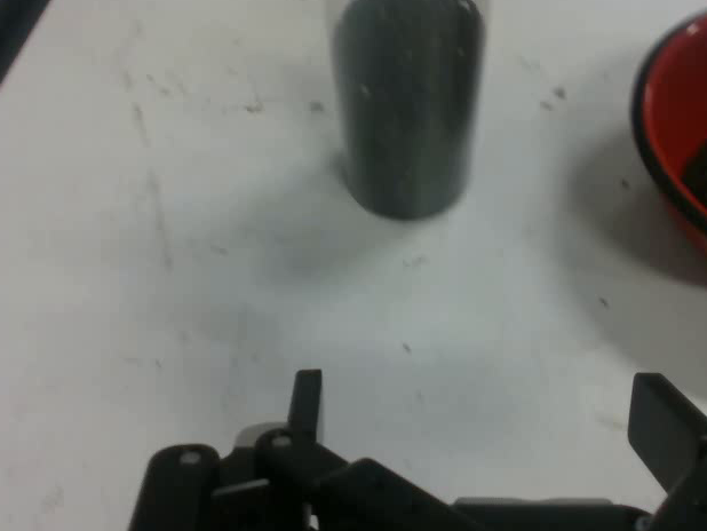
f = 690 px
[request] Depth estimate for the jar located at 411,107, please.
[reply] 27.6 cm
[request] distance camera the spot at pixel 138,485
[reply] 28.8 cm
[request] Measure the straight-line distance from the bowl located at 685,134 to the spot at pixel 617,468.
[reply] 16.3 cm
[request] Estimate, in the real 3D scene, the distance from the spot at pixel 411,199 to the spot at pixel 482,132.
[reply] 6.9 cm
